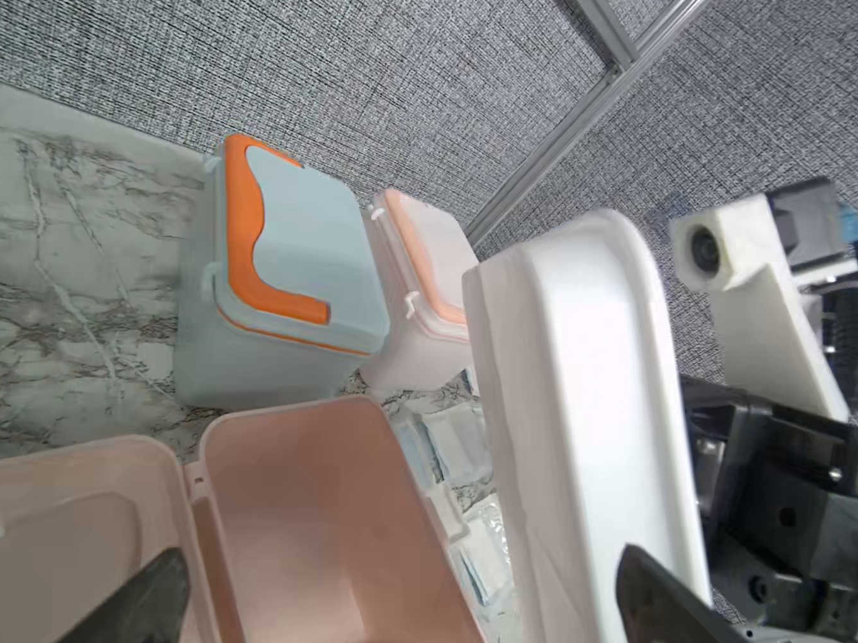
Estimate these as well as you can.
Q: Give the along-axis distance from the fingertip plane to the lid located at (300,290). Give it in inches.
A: 10
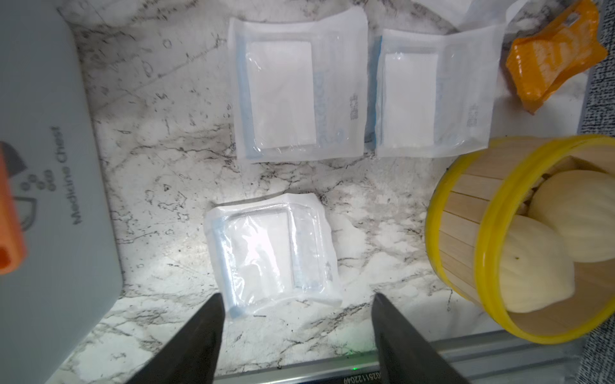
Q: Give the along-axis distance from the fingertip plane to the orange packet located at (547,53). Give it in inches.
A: 6
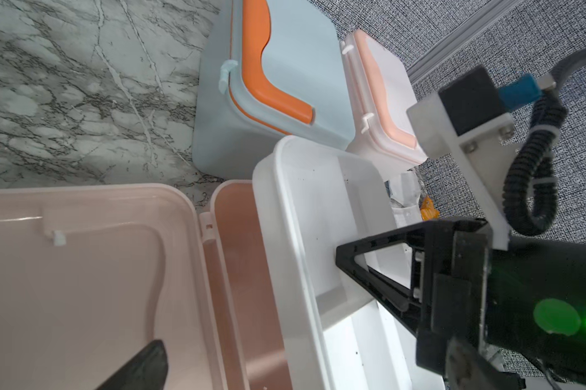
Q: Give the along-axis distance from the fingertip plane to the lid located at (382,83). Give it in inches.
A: 16
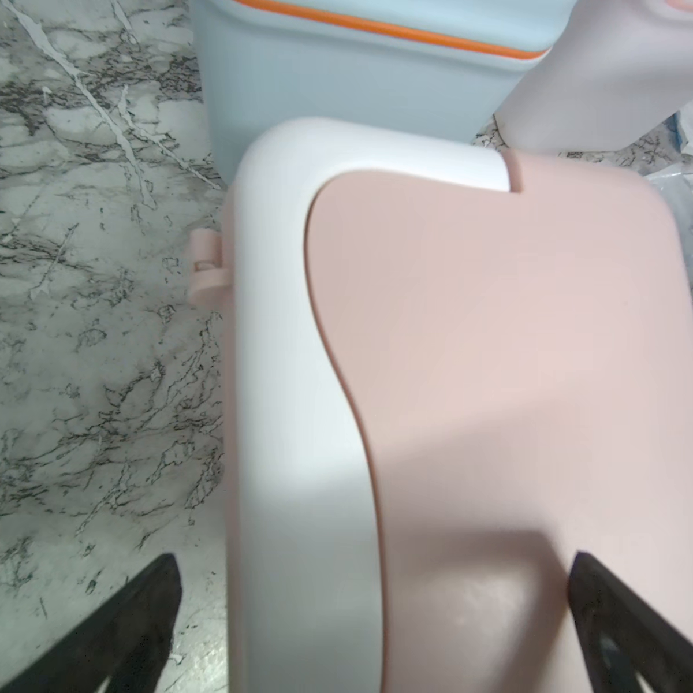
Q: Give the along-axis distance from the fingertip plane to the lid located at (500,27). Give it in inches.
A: 5
